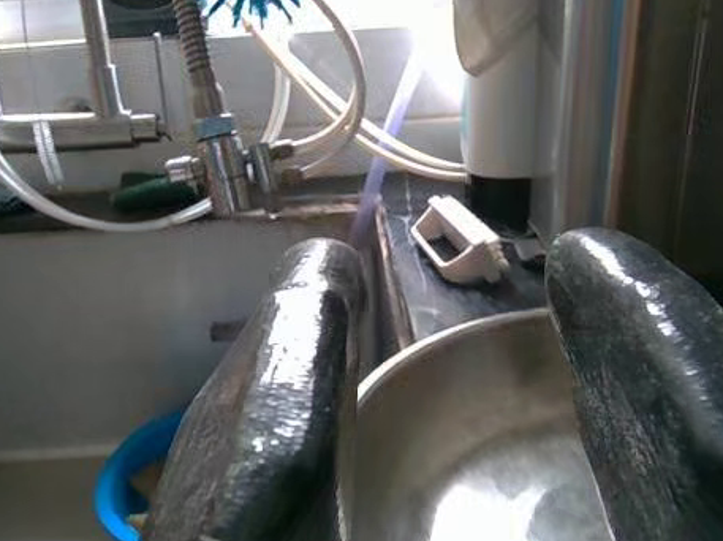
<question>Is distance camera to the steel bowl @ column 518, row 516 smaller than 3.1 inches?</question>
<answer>no</answer>
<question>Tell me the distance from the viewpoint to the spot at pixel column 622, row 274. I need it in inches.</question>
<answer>3.1 inches</answer>
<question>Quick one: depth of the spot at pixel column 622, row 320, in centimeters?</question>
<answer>7.2 centimeters</answer>
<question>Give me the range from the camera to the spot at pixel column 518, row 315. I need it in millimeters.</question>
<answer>215 millimeters</answer>
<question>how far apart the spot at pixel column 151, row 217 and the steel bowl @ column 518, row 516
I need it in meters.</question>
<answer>0.388 meters</answer>
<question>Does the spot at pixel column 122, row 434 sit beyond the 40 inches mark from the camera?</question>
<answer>no</answer>
